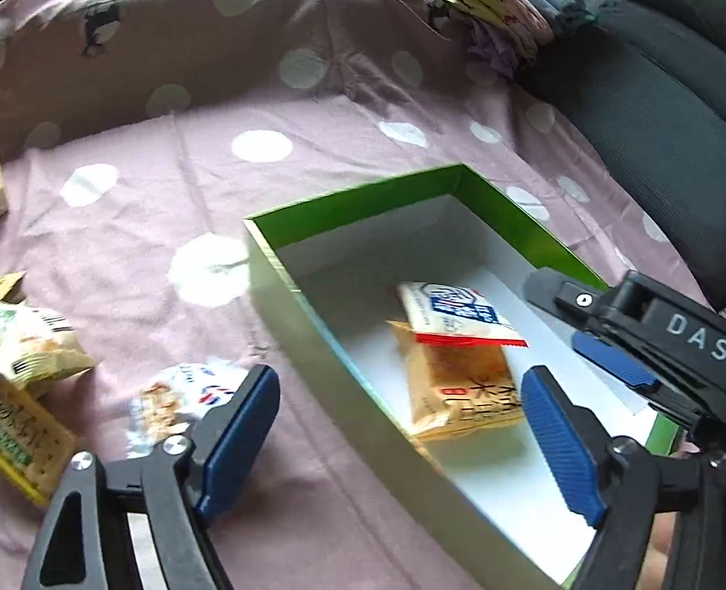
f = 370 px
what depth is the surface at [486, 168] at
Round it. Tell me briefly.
The surface at [486, 168] is at a depth of 48 cm.

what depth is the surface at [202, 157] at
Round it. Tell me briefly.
The surface at [202, 157] is at a depth of 34 cm.

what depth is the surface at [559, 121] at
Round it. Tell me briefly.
The surface at [559, 121] is at a depth of 58 cm.

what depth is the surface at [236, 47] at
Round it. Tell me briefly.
The surface at [236, 47] is at a depth of 42 cm.

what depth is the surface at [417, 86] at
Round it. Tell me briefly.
The surface at [417, 86] is at a depth of 54 cm.

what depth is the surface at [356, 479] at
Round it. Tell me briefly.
The surface at [356, 479] is at a depth of 19 cm.

